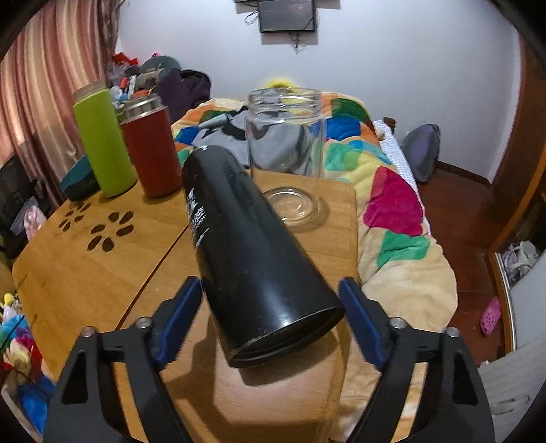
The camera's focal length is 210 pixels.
Q1. How far into the scene is the point at <343, 234>, counting from the camera? Use centimetres.
A1. approx. 18.4 cm

Q2. Tell me how far it is between the point at <319, 152> and the point at <169, 324>. Use centimetres.
A2. approx. 16.1 cm

Q3. Which would the camera see as farther away: the point at <192, 255> or the point at <169, 324>?
A3. the point at <192, 255>

Q4. Calculate the distance from the point at <145, 163> to the point at <343, 234>. Use centimetres.
A4. approx. 23.1 cm

Q5. Does the point at <145, 163> appear closer to the camera than the point at <319, 152> in this picture? Answer yes or no.
A5. no

